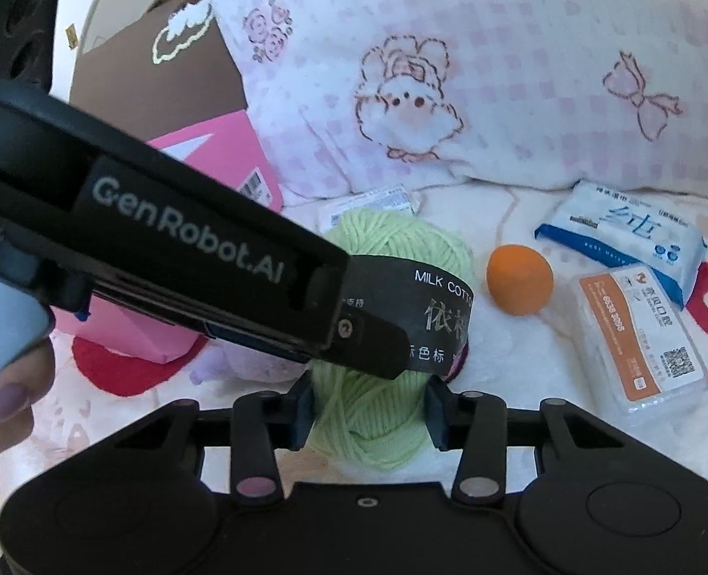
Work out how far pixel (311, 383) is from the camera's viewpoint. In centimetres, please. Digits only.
12.3
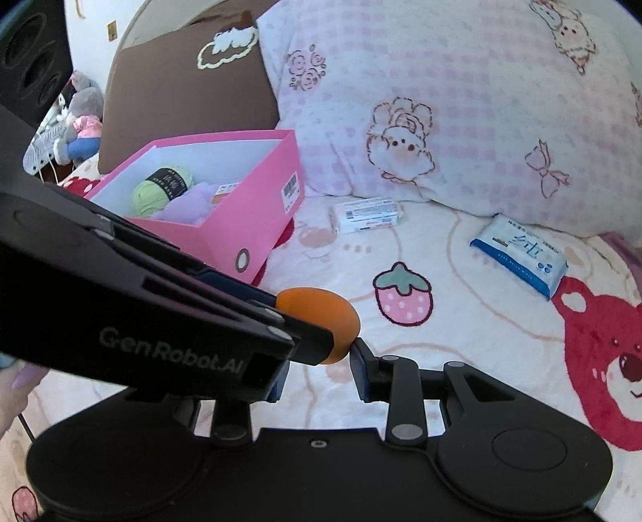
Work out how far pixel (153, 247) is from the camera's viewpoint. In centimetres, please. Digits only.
11.9
